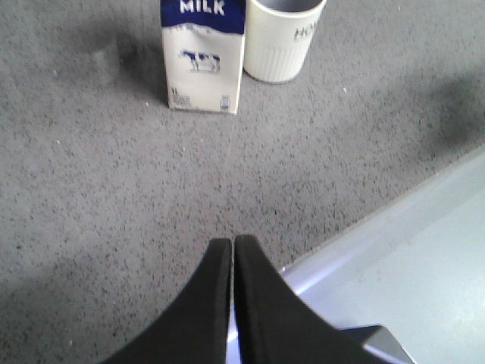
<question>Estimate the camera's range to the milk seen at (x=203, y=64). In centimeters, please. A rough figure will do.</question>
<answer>approx. 35 centimeters</answer>
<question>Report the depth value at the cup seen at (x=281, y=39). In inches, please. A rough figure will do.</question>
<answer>approx. 15 inches</answer>
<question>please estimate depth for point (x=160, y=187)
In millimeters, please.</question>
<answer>approx. 353 millimeters</answer>
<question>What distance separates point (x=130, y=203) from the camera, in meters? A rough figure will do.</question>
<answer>approx. 0.34 meters</answer>
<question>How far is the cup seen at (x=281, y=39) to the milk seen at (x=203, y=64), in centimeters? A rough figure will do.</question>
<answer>approx. 9 centimeters</answer>
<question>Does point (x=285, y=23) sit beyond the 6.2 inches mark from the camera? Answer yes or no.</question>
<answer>yes</answer>
